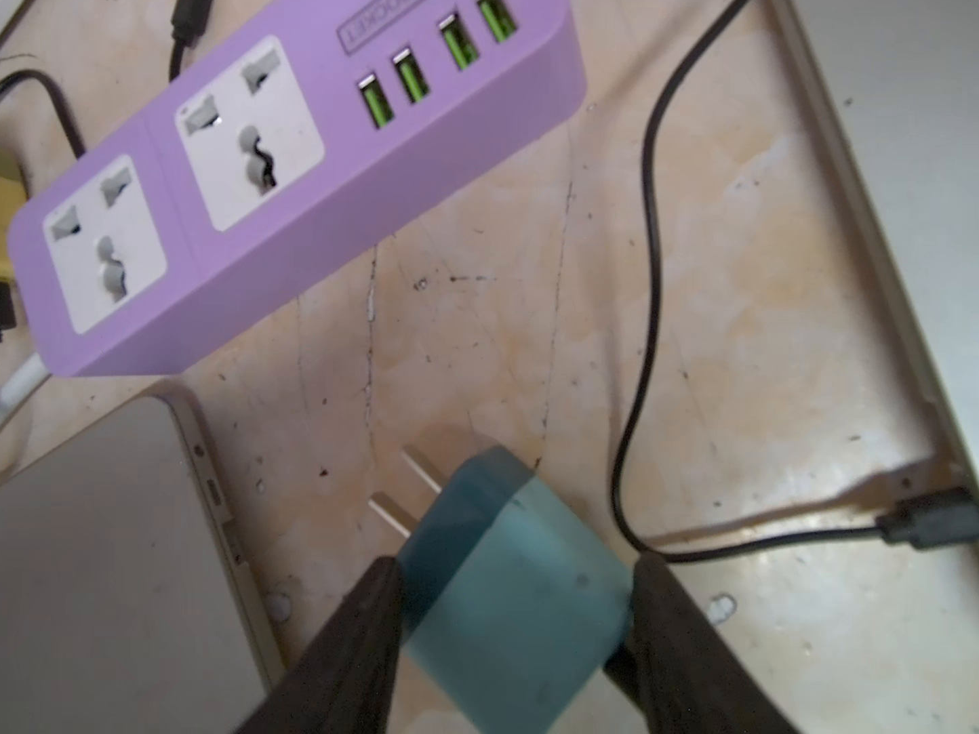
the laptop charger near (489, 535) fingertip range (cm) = 1.4
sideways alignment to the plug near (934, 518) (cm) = right: 8.4
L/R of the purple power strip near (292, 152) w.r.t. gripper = left
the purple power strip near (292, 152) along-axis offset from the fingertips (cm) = 4.8
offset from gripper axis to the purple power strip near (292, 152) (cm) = left: 5.0, up: 7.3
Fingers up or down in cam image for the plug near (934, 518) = up
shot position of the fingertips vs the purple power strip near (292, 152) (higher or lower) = lower
